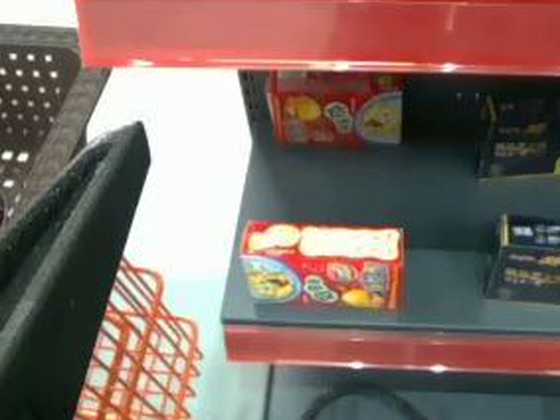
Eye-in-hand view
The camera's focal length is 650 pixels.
Along the viewing direction, how far away is the point at (327, 2)?

About 11.6 inches

How far from the camera would you say the point at (450, 286) is?

About 24.5 inches

Please tell me the depth of the point at (56, 302) as seen from the camera.

About 3.7 inches

